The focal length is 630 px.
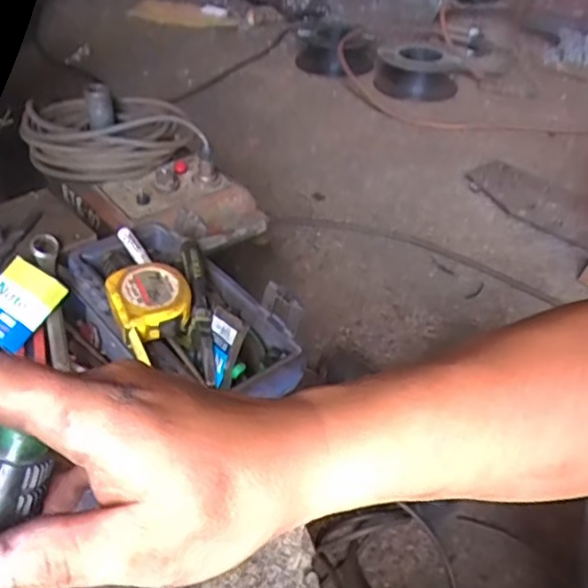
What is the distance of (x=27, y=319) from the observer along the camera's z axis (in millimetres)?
584

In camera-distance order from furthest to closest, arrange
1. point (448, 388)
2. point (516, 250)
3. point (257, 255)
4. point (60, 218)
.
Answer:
point (516, 250) > point (257, 255) > point (60, 218) > point (448, 388)

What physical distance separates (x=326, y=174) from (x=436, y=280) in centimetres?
41.8

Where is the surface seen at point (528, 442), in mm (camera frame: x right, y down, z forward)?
(104, 66, 278)

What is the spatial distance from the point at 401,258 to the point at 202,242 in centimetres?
67.1

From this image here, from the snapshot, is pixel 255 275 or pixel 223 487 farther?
pixel 255 275

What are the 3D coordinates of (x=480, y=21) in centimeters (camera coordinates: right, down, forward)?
(58.9, -86.2, 199.3)

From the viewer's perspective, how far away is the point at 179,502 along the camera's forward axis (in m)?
0.21

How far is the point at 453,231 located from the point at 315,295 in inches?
15.31

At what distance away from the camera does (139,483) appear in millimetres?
214

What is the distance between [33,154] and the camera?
35.02 inches

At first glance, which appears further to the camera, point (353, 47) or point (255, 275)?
point (353, 47)

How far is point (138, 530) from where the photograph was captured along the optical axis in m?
0.21

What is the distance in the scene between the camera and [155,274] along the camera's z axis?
591mm

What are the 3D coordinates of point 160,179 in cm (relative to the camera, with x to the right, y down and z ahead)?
(-18.1, -15.5, 85.2)

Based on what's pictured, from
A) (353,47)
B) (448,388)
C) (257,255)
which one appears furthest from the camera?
(353,47)

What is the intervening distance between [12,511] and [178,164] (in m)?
0.72

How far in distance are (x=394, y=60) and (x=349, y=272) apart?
85.4cm

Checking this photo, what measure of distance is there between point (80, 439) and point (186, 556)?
55mm

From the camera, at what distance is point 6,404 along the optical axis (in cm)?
20.9

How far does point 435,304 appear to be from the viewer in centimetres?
118.1

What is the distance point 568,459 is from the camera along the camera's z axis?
283mm

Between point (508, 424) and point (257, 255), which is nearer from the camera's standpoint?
point (508, 424)
